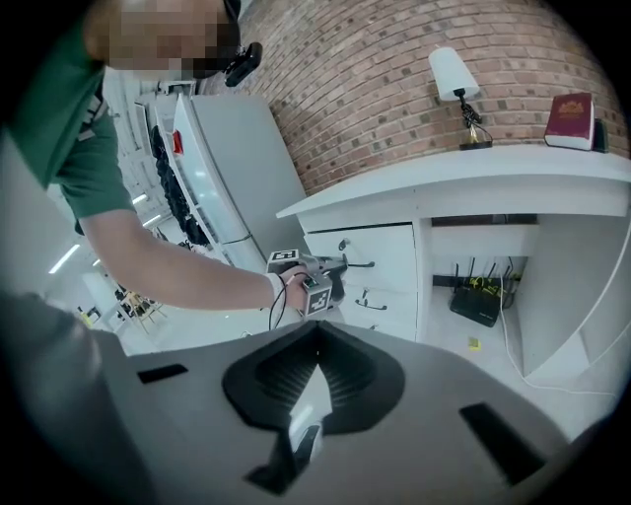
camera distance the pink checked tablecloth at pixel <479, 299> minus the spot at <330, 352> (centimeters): no pink checked tablecloth in view
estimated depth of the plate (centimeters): plate not visible
measured depth of the top drawer (centimeters): 31.3
the spot at <219, 239> → the spot at <449, 188> length (centimeters): 123.6
distance camera to the spot at <192, 187> (centimeters): 81.3
